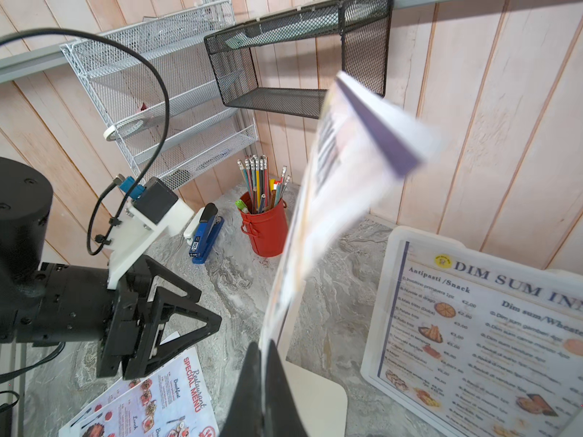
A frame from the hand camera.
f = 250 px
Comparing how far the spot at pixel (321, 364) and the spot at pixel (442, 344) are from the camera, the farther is the spot at pixel (321, 364).
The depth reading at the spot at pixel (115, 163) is 56.2 centimetres.
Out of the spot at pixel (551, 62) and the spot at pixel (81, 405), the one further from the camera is the spot at pixel (81, 405).
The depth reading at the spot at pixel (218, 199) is 75.9 centimetres.
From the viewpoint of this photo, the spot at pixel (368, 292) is 45.2 centimetres away.
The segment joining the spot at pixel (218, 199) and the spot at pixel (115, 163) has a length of 29.2 centimetres.
